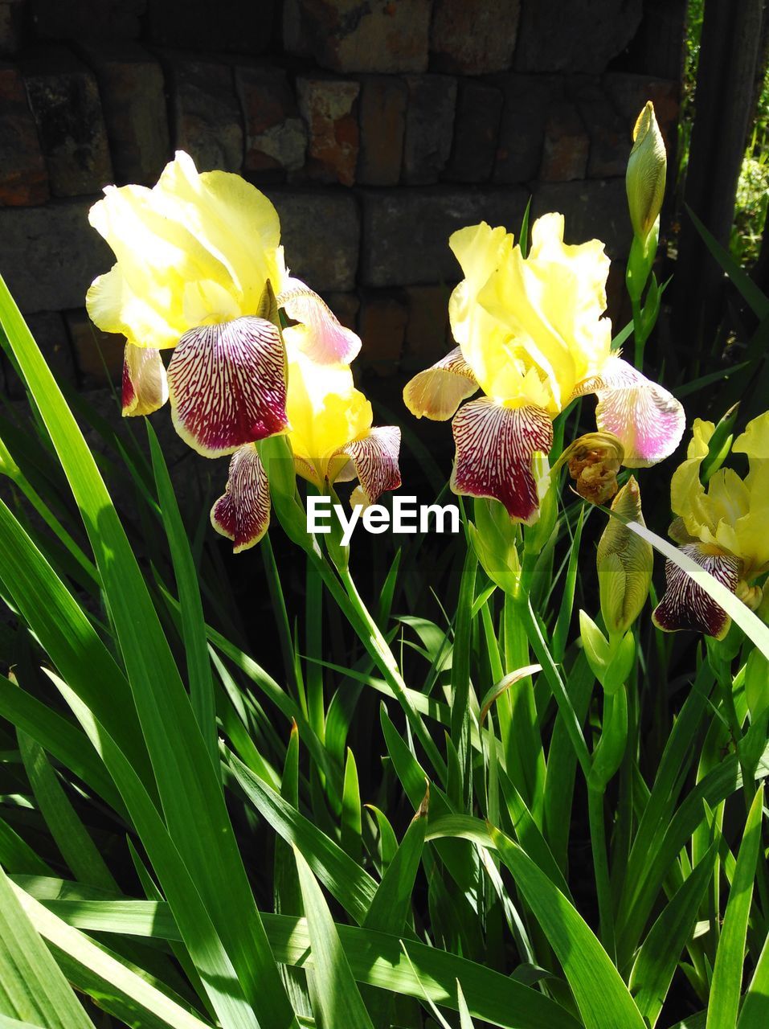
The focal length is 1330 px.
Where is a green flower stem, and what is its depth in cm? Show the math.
Location: (379, 654)
Opposite edges: (316, 558), (445, 780)
Apparent size = √((445 − 316)² + (780 − 558)²) = 257 px
True size ≈ 10.8 cm
Distance = focal length × true size / apparent size = 1330 × 10.8 / 257 = 55.9 cm
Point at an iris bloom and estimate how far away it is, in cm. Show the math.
Location: (533, 362)
Opposite edges: (503, 230), (537, 517)
Apparent size = √((537 − 503)² + (517 − 230)²) = 289 px
True size ≈ 11.7 cm
Distance = focal length × true size / apparent size = 1330 × 11.7 / 289 = 53.8 cm
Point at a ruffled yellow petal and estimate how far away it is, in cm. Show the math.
Location: (183, 253)
Opposite edges: (88, 313), (267, 202)
Apparent size = √((267 − 88)² + (313 − 202)²) = 211 px
True size ≈ 8.3 cm
Distance = focal length × true size / apparent size = 1330 × 8.3 / 211 = 52.3 cm
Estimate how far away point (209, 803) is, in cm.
50.2
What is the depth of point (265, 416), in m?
0.497
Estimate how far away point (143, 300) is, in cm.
52.7
